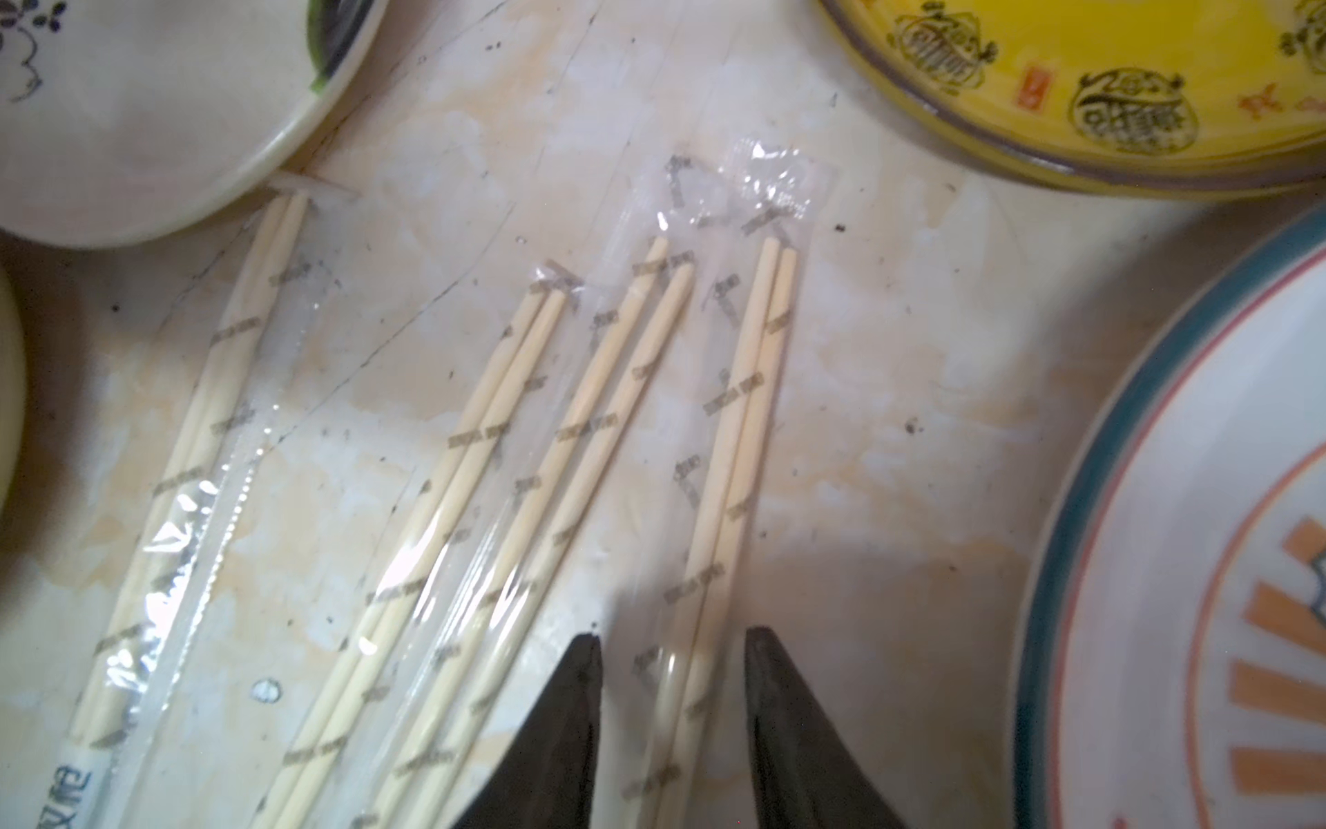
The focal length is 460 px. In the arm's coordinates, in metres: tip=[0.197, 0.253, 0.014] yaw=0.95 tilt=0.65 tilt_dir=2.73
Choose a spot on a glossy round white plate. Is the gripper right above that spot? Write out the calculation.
Glossy round white plate: pixel (1171, 669)
Going straight down, the gripper lands at: (675, 661)
Offset right in the picture ≈ 0.095 m
Offset up in the picture ≈ 0.004 m
Picture right, in the arm's axes = (cos(yaw), sin(yaw)) = (cos(0.95), sin(0.95)) = (0.582, 0.813)
Picture up, in the arm's axes = (-sin(yaw), cos(yaw)) = (-0.813, 0.582)
Move = offset right * picture right + offset up * picture up = 0.095 * (0.582, 0.813) + 0.004 * (-0.813, 0.582) = (0.052, 0.080) m
Goal = tip + move = (0.197, 0.253) + (0.052, 0.080) = (0.249, 0.333) m
Length of the move = sqrt(0.052^2 + 0.080^2) = 0.095 m
Lined up (within 0.02 m)? 0.095 >= 0.02, so no
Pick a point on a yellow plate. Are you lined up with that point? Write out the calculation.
Yellow plate: pixel (1144, 96)
Going straight down, the gripper lands at: (675, 661)
Offset right in the picture ≈ 0.103 m
Offset up in the picture ≈ 0.113 m
Picture right, in the arm's axes = (cos(yaw), sin(yaw)) = (cos(0.95), sin(0.95)) = (0.582, 0.813)
Picture up, in the arm's axes = (-sin(yaw), cos(yaw)) = (-0.813, 0.582)
Move = offset right * picture right + offset up * picture up = 0.103 * (0.582, 0.813) + 0.113 * (-0.813, 0.582) = (-0.032, 0.150) m
Goal = tip + move = (0.197, 0.253) + (-0.032, 0.150) = (0.165, 0.403) m
Length of the move = sqrt((-0.032)^2 + 0.150^2) = 0.153 m
Lined up (within 0.02 m)? 0.153 >= 0.02, so no
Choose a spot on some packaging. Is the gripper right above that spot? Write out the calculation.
Packaging: pixel (195, 499)
Going straight down, the gripper lands at: (675, 661)
Offset right in the picture ≈ -0.125 m
Offset up in the picture ≈ 0.031 m
Picture right, in the arm's axes = (cos(yaw), sin(yaw)) = (cos(0.95), sin(0.95)) = (0.582, 0.813)
Picture up, in the arm's axes = (-sin(yaw), cos(yaw)) = (-0.813, 0.582)
Move = offset right * picture right + offset up * picture up = -0.125 * (0.582, 0.813) + 0.031 * (-0.813, 0.582) = (-0.098, -0.084) m
Goal = tip + move = (0.197, 0.253) + (-0.098, -0.084) = (0.099, 0.169) m
Length of the move = sqrt((-0.098)^2 + (-0.084)^2) = 0.129 m
Lined up (within 0.02 m)? 0.129 >= 0.02, so no
